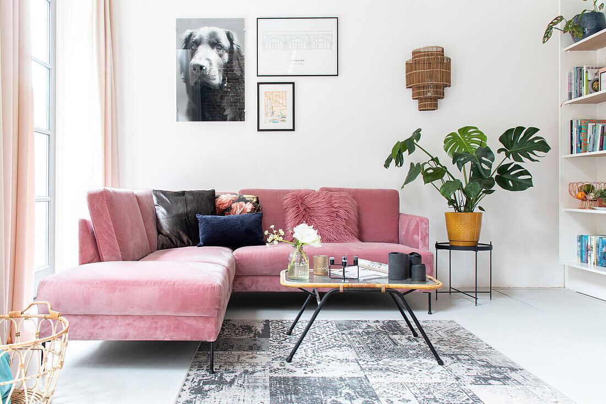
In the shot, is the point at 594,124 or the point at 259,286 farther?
the point at 594,124

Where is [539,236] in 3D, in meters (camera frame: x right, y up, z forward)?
(2.18, -0.32, 3.81)

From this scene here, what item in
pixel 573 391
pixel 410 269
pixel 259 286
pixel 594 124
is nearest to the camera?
pixel 573 391

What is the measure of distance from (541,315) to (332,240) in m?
1.54

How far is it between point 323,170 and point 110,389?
2.57 meters

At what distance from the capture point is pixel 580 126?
11.6 ft

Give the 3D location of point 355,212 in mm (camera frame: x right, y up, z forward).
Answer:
(436, -88, 3459)

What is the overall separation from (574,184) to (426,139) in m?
1.34

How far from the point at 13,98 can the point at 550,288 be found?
14.1 ft

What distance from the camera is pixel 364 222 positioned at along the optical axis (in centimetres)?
351

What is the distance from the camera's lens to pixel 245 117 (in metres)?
3.80

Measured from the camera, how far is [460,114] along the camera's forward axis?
381 cm

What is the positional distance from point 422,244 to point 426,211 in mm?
870

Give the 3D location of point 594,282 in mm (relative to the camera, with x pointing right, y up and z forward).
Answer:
(2426, -669, 3436)

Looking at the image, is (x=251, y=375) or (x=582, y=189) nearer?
(x=251, y=375)

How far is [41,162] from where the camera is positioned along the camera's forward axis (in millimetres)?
2990

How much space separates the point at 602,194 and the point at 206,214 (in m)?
3.12

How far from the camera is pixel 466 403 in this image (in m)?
1.58

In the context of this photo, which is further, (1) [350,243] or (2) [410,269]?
(1) [350,243]

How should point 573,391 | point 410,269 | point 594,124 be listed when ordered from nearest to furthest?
point 573,391
point 410,269
point 594,124

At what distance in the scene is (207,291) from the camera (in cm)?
184

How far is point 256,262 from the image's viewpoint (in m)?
2.88

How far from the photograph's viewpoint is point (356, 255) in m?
2.87
